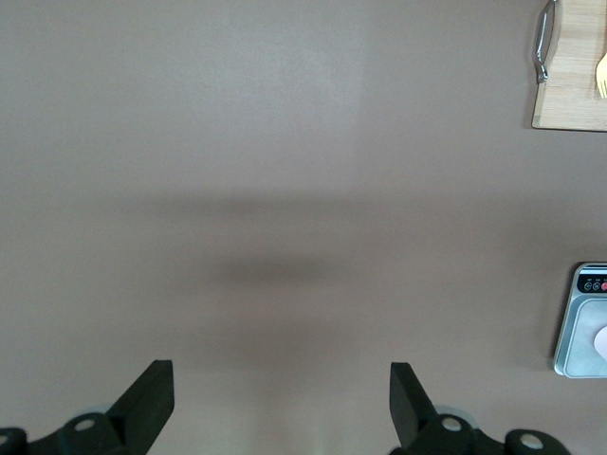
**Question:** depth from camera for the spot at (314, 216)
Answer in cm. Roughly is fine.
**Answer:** 53 centimeters.

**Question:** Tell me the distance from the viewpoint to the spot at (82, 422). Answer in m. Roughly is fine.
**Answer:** 0.10 meters.

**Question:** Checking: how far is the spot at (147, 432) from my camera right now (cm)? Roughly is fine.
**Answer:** 13 centimeters.

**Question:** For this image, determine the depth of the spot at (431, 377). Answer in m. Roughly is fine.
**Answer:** 0.62 meters.

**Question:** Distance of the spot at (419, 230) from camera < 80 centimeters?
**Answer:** Yes.

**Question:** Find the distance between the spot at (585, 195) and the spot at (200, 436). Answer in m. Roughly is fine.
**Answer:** 0.72 meters.

